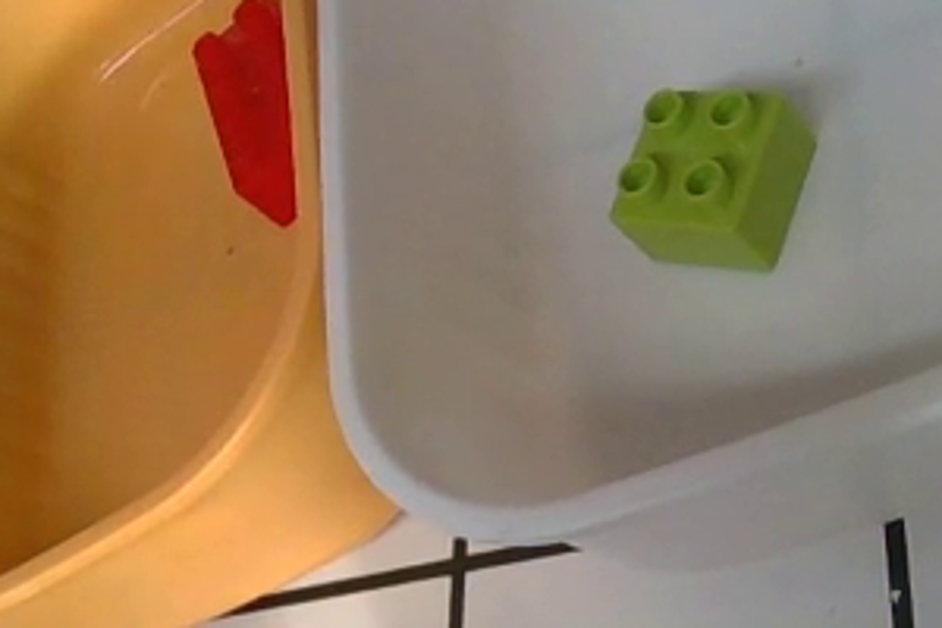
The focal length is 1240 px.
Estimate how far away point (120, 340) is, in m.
0.37
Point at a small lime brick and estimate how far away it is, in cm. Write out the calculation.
Location: (708, 189)
Edges: (683, 261), (740, 91)
Span in pixels = sqrt((740 - 683)^2 + (261 - 91)^2) = 179 px
Physical span: about 3.6 cm
Depth = focal length * physical span / span in pixels = 1240 * 3.6 / 179 = 24.9 cm
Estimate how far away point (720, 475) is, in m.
0.18
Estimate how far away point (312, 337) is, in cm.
23.3
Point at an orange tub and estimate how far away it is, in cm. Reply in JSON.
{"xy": [80, 441], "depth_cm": 35.7}
